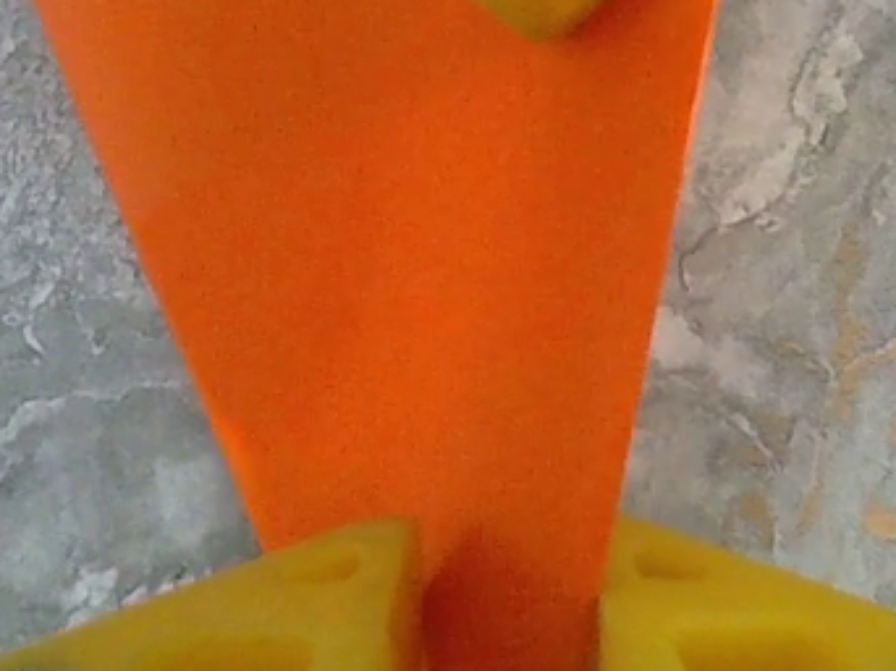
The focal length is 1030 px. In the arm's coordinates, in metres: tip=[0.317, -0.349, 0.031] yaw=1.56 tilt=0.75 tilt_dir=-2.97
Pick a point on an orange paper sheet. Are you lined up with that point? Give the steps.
Orange paper sheet: at (396, 205)
Spot straight below the gripper: (491, 574)
Gap right in the image ≈ -0.009 m
Gap up in the image ≈ 0.036 m
Image right, in the arm's axes = (cos(yaw), sin(yaw)) = (cos(1.56), sin(1.56)) = (0.011, 1.000)
Image up, in the arm's axes = (-sin(yaw), cos(yaw)) = (-1.000, 0.011)
Move = gap right × image right + gap up × image up = -0.009 × (0.011, 1.000) + 0.036 × (-1.000, 0.011) = (-0.036, -0.009) m
Goal = tip + move = (0.317, -0.349) + (-0.036, -0.009) = (0.281, -0.358) m
Distance to move = √((-0.036)² + (-0.009)²) = 0.037 m
Lined up (within 0.02 m)? 0.037 ≥ 0.02, so no
